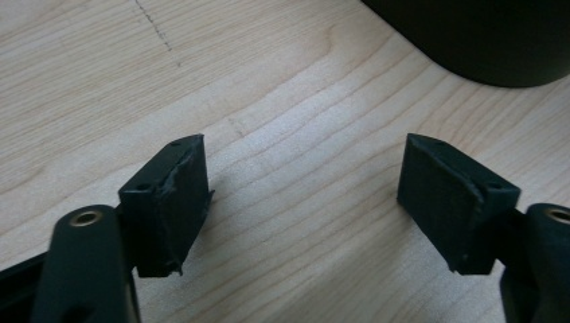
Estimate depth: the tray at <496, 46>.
11.0 centimetres

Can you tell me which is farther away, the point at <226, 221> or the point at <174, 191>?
The point at <226, 221>

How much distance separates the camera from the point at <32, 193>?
10.3 centimetres

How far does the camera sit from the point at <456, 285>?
9.1 centimetres

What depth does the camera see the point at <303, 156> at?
11.0 centimetres

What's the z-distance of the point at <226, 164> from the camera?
10.8 centimetres

